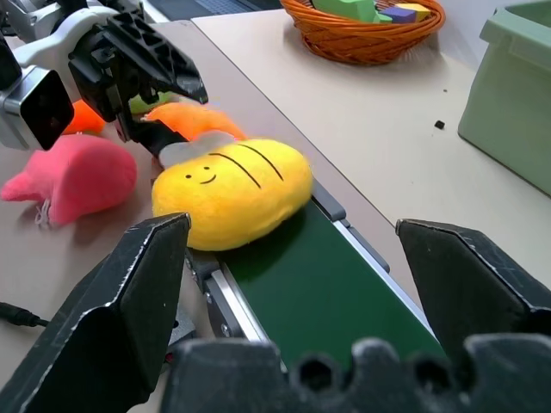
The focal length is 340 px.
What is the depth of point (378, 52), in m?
0.53
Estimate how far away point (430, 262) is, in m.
0.09
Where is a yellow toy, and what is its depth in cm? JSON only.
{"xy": [239, 189], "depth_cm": 20.5}
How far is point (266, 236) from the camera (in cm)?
23.1
